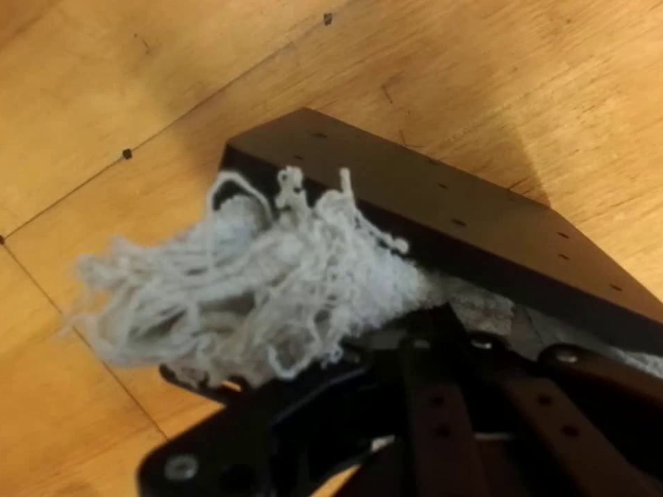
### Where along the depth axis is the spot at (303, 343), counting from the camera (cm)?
11.6cm

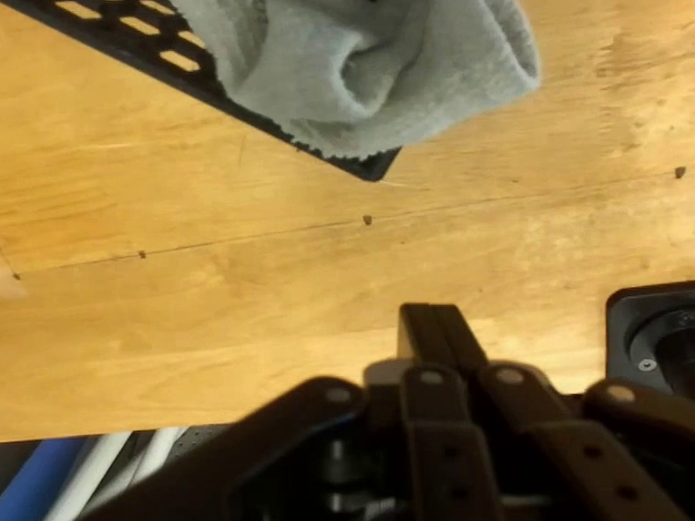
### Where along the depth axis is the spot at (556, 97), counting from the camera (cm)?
31.6cm

